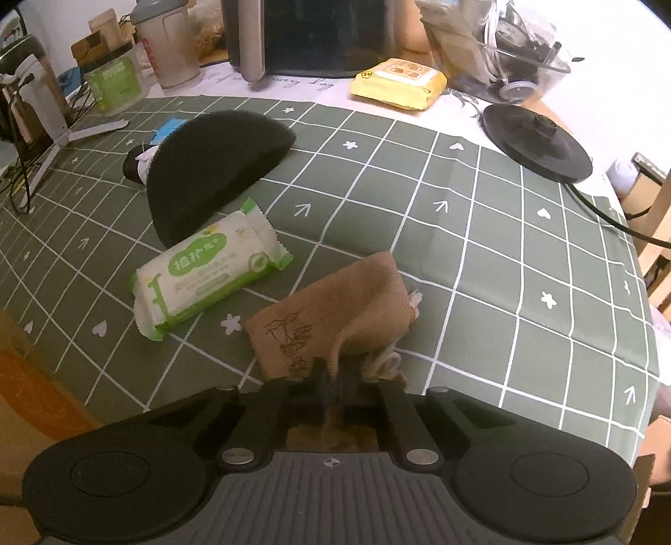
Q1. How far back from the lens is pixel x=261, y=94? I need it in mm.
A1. approximately 349 mm

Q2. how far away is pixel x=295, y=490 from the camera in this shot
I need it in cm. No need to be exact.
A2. approximately 5 cm

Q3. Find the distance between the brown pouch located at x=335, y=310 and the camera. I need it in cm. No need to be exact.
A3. approximately 16 cm

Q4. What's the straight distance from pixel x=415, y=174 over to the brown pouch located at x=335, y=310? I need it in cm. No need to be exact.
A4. approximately 16 cm

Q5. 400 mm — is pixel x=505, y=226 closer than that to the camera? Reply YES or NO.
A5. YES

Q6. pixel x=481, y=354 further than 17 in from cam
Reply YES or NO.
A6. NO

